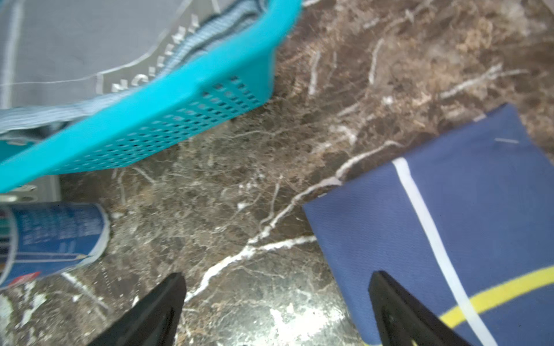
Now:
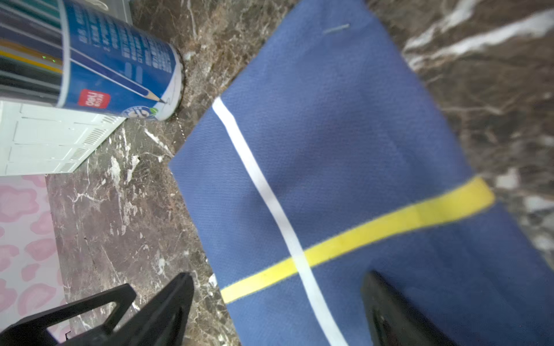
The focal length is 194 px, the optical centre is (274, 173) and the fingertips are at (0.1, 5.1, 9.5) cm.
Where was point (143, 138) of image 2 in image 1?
[55, 277]
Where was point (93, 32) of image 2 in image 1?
[37, 232]
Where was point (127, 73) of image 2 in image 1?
[61, 249]
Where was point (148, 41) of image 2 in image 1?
[81, 216]
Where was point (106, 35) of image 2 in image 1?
[47, 229]
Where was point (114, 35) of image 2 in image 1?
[54, 226]
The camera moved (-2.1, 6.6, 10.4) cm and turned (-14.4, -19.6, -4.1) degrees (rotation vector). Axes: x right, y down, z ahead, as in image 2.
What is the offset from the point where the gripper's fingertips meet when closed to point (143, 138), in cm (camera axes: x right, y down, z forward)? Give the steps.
In image 1: (55, 277)
Lens distortion: small, but non-square pixels can throw off triangulation
Depth by eye ~ 22.1 cm
Right of the camera ~ -15.0 cm
Down from the camera ~ -3.7 cm
From the fingertips = (right, down, depth) - fingertips = (-15.0, -3.7, 22.1) - (0.1, 5.1, 9.5) = (-15.1, -8.8, 12.6) cm
Between the fingers? no
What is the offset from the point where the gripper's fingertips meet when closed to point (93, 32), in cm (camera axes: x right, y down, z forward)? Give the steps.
In image 1: (37, 232)
Lens distortion: small, but non-square pixels can throw off triangulation
Depth by eye ~ 12.0 cm
Right of the camera ~ -11.2 cm
Down from the camera ~ -8.2 cm
From the fingertips = (right, down, depth) - fingertips = (-11.2, -8.2, 12.0) - (0.1, 5.1, 9.5) = (-11.3, -13.3, 2.5) cm
Between the fingers? no
